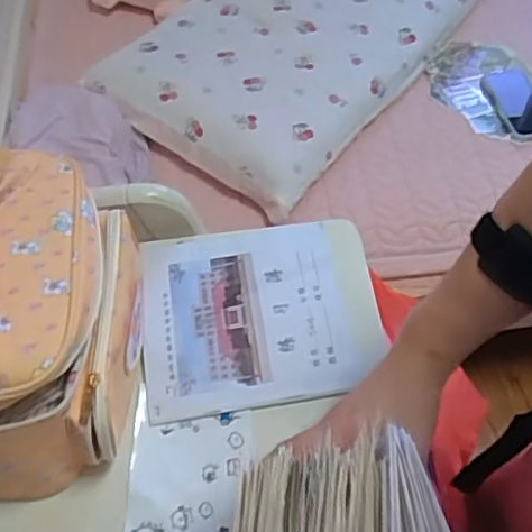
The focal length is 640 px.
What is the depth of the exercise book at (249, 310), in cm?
61.5
